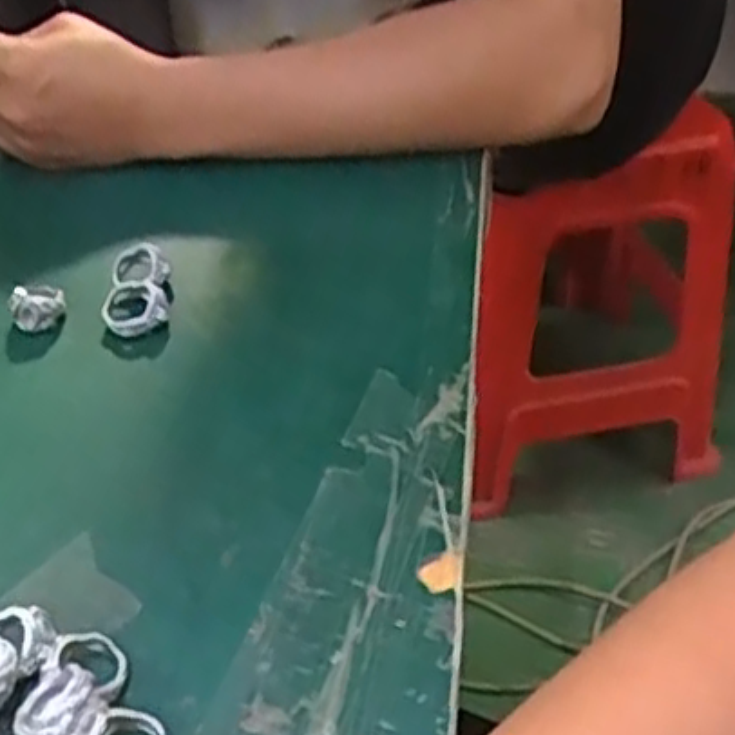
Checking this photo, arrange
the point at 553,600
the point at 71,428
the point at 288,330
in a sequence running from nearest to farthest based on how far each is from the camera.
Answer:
the point at 71,428, the point at 288,330, the point at 553,600

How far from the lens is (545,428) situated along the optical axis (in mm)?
1324

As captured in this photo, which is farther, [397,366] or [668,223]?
[668,223]

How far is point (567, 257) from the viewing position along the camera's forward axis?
4.910 ft

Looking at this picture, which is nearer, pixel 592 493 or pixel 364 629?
pixel 364 629

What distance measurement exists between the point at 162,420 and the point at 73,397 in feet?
0.141

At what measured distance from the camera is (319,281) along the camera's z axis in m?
0.514

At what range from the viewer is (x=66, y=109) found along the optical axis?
54.4 centimetres

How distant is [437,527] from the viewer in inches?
15.97

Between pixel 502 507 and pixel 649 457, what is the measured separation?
21.5 cm

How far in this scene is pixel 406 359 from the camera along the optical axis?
18.70 inches

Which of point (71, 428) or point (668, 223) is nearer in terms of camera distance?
point (71, 428)

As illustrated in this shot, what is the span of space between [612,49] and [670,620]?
14.01 inches

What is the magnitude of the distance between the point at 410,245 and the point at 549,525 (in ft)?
2.968

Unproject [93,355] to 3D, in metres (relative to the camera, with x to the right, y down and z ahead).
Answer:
(-0.125, -0.005, 0.477)

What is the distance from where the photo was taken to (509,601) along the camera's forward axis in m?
1.255

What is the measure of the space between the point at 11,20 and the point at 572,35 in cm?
158.5

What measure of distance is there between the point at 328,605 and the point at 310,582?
1.2cm

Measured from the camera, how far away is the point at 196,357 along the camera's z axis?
1.569 ft

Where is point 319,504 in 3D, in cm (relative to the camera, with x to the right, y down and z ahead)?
(-1.9, 5.3, 41.6)

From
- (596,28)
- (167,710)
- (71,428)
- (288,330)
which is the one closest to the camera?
(167,710)

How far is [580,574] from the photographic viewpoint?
4.521 feet

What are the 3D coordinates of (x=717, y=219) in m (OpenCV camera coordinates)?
(0.423, -0.178, 1.296)
